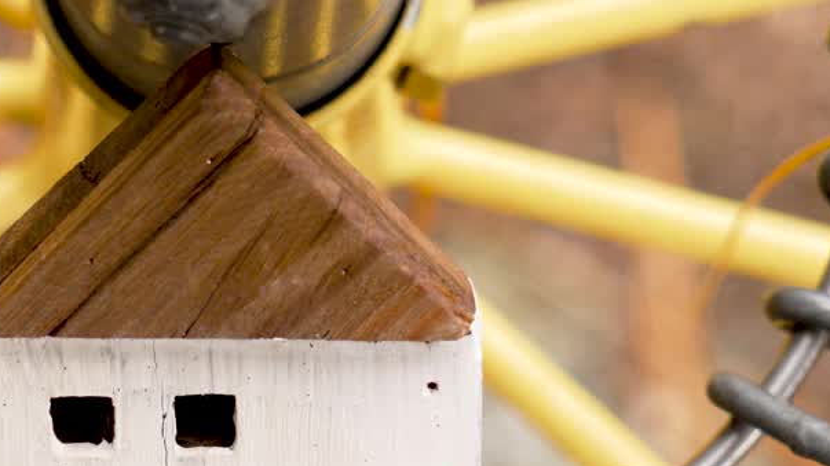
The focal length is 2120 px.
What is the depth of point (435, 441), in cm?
25.4
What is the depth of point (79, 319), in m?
0.245
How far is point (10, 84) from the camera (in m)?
0.381
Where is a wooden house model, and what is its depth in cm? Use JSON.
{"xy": [216, 421], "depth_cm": 25.9}
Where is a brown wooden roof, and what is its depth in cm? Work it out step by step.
Position in the image: (215, 233)
Edges: (3, 233), (465, 279)
Span in the image = √((465 - 3)² + (279 - 233)²) = 464 px
Real span ≈ 5.2 cm
Distance = focal length × real span / span in the image = 2120 × 5.2 / 464 = 23.8 cm
